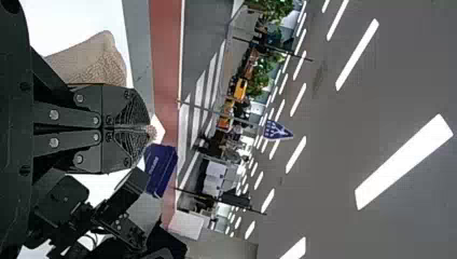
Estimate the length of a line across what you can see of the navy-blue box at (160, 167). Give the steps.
Physical size ≈ 57.6 cm
Edge pixels: (160, 144), (160, 196)
Size in pixels = 196 − 144 = 52 px
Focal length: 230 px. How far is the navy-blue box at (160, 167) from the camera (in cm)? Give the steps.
Depth = focal length × physical size / size in pixels = 230 × 57.6 / 52 = 254.8 cm
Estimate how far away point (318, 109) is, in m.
5.239
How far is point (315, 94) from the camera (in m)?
5.827
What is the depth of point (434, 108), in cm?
197.7
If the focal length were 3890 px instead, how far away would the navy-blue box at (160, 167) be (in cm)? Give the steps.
Depth = focal length × physical size / size in pixels = 3890 × 57.6 / 52 = 4308.9 cm
